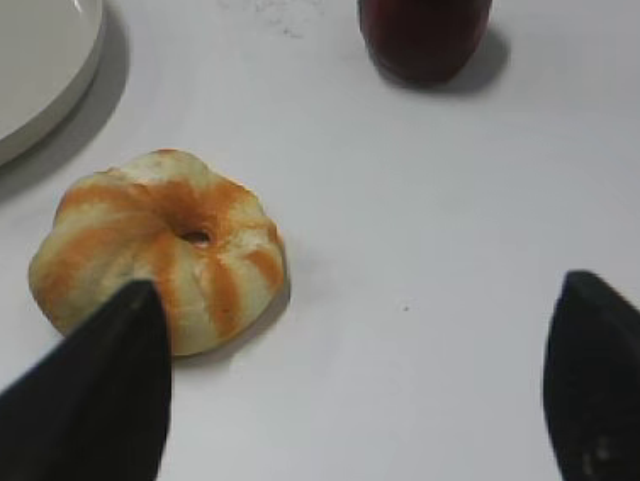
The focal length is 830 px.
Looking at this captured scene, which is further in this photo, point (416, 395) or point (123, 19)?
point (123, 19)

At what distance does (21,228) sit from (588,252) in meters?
0.276

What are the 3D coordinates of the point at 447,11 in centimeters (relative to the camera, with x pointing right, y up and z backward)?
(6.2, 11.2, -39.8)

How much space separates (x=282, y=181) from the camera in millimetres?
426

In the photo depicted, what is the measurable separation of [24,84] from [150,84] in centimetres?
6.5

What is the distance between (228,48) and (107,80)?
0.071 meters

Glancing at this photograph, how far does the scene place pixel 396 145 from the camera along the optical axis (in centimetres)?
43.1

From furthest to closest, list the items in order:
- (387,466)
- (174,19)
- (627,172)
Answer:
(174,19), (627,172), (387,466)

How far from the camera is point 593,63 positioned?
0.447 meters

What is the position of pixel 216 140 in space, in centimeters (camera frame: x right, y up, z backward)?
(-5.5, 5.4, -44.6)

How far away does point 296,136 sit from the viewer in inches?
17.37

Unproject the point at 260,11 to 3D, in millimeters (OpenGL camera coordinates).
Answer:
(-36, 139, -499)

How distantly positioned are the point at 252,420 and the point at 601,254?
173 mm

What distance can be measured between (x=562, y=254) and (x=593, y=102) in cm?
9.9

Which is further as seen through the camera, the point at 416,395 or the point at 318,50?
the point at 318,50

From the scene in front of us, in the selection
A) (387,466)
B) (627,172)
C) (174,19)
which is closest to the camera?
(387,466)

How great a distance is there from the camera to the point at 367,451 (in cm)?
34.1

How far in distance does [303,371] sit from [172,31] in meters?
0.238

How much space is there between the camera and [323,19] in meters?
0.490

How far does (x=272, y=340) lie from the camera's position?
1.227ft

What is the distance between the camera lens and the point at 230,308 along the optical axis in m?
0.352

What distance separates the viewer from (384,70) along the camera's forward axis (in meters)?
0.461
